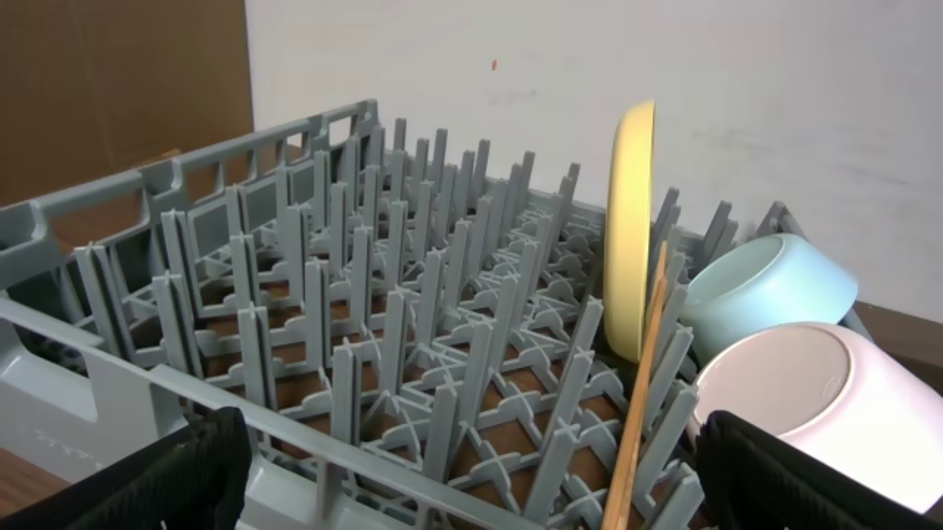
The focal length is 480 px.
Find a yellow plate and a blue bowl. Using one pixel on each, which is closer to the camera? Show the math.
Yellow plate: at (629, 177), depth ~ 25.8 cm
Blue bowl: at (774, 284), depth ~ 29.8 cm
Compare the depths: 25.8 < 29.8
Answer: yellow plate
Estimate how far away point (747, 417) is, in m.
0.234
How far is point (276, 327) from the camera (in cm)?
34.5
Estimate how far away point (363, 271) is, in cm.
33.2
